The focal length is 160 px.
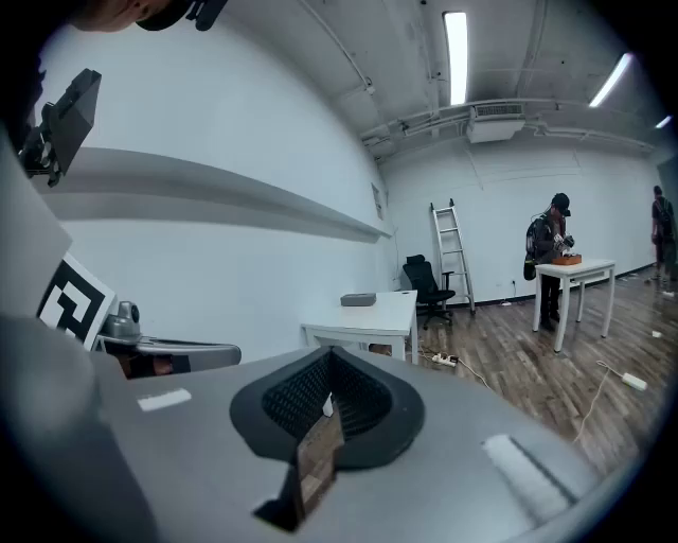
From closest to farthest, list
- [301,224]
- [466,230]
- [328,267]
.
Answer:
[301,224], [328,267], [466,230]

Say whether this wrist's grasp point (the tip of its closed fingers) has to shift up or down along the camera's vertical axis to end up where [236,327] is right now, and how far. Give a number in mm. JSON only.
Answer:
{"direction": "down", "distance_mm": 207}

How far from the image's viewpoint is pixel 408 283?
2.892 m

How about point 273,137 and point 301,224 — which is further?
point 301,224

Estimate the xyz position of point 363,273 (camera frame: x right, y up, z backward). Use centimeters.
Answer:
(32.1, -6.1, -193.1)

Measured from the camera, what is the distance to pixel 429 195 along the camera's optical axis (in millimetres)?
2619

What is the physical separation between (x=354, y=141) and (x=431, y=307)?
2918mm

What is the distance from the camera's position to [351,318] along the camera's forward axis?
907 mm

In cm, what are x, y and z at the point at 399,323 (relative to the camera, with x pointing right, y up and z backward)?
(29.6, -26.6, -71.0)

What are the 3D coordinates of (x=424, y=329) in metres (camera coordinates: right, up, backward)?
(1.259, -0.889, -2.079)

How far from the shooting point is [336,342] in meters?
1.228

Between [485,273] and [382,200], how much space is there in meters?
2.268

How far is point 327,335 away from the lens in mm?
855

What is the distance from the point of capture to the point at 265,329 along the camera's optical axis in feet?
2.413

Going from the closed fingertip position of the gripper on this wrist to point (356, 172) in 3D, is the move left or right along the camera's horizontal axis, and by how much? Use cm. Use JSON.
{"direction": "right", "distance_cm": 23.3}

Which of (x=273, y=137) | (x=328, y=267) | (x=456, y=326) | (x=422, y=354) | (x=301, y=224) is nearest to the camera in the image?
(x=273, y=137)

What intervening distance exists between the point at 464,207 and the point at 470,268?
1102mm

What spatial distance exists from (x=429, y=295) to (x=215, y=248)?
103.99 inches

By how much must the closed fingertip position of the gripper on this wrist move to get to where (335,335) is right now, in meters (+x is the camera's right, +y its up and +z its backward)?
(-0.005, -0.313, -0.723)

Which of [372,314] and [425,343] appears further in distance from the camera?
[425,343]

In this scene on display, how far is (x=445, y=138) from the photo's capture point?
2210mm

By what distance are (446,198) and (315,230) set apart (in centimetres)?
269.8

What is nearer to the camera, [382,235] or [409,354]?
[409,354]

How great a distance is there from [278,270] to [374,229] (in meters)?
1.561

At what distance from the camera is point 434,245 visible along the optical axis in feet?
8.704

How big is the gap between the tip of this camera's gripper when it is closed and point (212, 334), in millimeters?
676

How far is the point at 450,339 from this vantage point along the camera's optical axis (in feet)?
5.310
